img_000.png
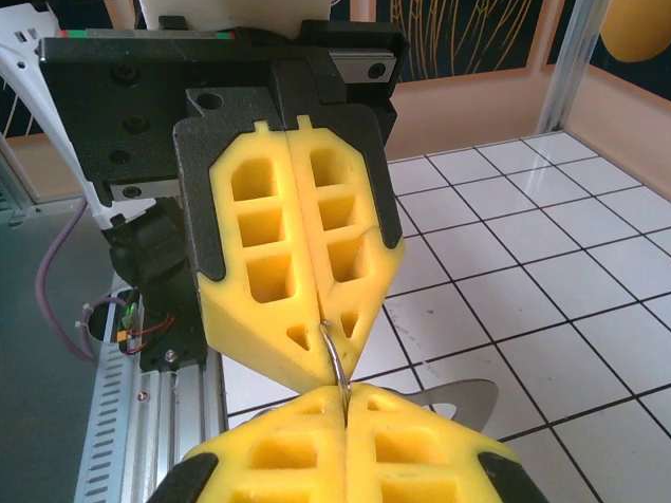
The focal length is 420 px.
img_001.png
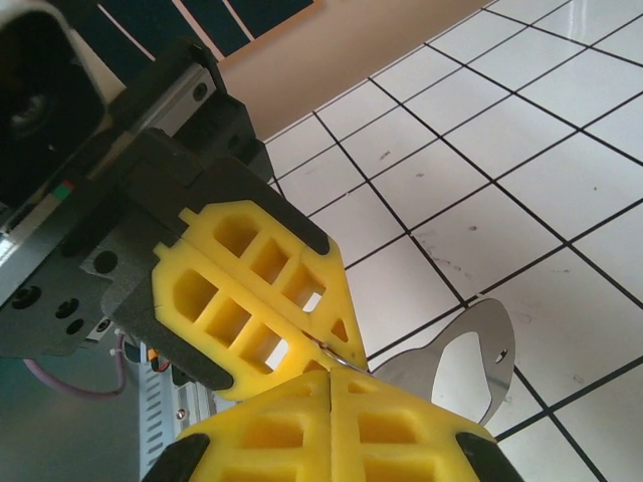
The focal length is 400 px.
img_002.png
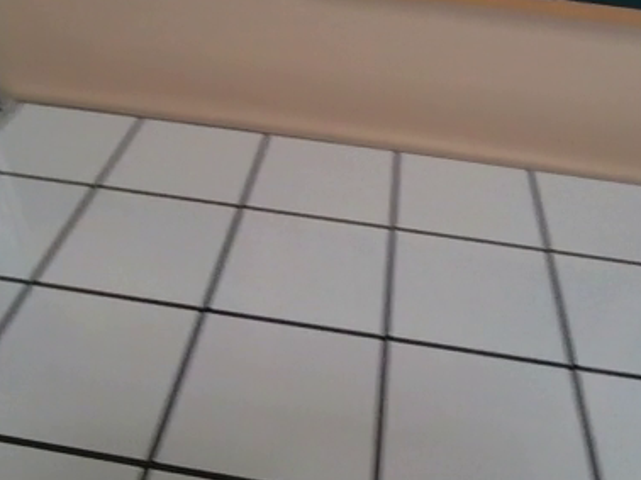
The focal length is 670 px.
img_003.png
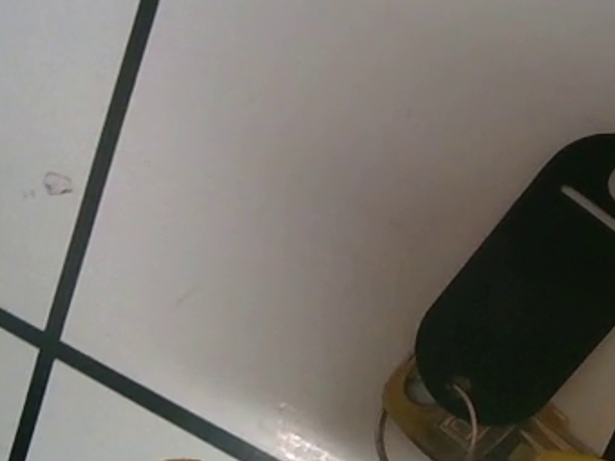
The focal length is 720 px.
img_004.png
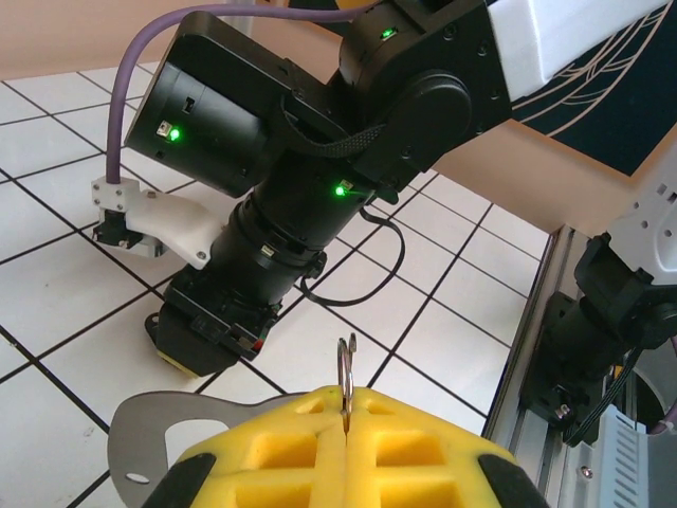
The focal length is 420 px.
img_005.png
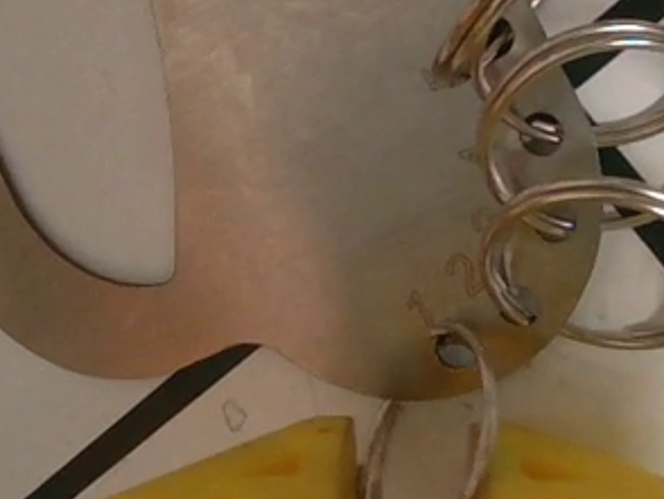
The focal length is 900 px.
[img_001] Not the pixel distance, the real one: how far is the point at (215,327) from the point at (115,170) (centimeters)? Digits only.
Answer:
4.8
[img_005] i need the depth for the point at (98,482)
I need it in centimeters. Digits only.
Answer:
11.8
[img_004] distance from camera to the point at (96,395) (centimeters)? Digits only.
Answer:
28.7
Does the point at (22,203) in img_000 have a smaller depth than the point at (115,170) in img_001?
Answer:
no
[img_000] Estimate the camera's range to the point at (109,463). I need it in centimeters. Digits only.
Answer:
38.4
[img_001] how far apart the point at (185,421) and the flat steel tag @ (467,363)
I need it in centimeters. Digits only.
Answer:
26.6
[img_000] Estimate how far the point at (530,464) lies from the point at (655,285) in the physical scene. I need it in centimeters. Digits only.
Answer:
31.1
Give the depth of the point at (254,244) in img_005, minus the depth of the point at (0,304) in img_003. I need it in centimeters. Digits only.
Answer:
-4.4
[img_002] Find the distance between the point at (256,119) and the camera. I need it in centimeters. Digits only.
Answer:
55.9
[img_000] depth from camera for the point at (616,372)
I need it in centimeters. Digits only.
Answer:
43.5
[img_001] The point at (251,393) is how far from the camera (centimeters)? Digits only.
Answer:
10.0
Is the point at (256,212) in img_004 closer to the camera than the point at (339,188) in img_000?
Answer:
no
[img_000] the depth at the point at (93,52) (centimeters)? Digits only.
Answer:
9.4
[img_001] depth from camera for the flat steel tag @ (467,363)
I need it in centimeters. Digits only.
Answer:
30.8
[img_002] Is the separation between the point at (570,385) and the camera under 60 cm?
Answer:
yes
